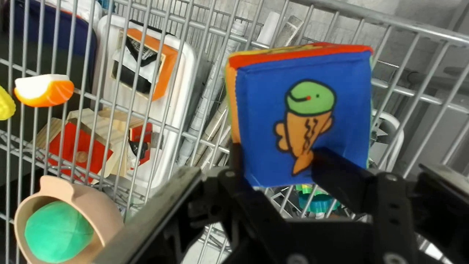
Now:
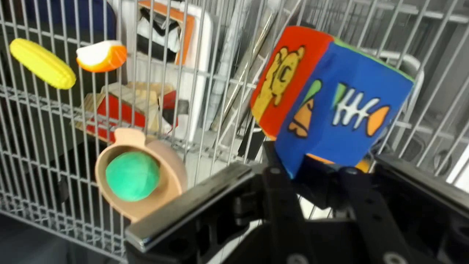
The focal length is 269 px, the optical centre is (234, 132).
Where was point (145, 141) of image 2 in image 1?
[74, 195]
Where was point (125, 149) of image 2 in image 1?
[54, 199]
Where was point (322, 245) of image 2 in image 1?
on the gripper
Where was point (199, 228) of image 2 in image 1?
on the gripper
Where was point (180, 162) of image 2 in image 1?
[115, 222]
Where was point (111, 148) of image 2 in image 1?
[35, 197]
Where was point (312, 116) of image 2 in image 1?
moved
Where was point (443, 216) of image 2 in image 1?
on the gripper
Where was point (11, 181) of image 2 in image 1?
out of view
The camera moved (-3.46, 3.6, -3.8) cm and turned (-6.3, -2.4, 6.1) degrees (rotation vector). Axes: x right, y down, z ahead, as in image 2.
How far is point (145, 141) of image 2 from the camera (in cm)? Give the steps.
In image 1: (74, 195)
Lens distortion: small
With the camera's turn undone = (74, 195) rotated by (6.3, 2.4, -6.1) degrees = (98, 179)
Parallax in x = 98 − 145 = -47 px
Pixels from centre = 98 − 234 = -136 px
Depth = (focal length × move right − pixels from centre × move ahead) ÷ parallax = (269 × (-3.46) − (-136) × (-3.8)) ÷ (-47) = (-930.74 − 516.8) ÷ (-47) = -1447.54 ÷ (-47) = 30.8 cm
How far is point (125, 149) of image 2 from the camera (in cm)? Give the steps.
In image 1: (54, 199)
Lens distortion: small
With the camera's turn undone = (54, 199) rotated by (6.3, 2.4, -6.1) degrees = (80, 184)
Parallax in x = 80 − 125 = -45 px
Pixels from centre = 80 − 234 = -154 px
Depth = (focal length × move right − pixels from centre × move ahead) ÷ parallax = (269 × (-3.46) − (-154) × (-3.8)) ÷ (-45) = (-930.74 − 585.2) ÷ (-45) = -1515.94 ÷ (-45) = 33.7 cm
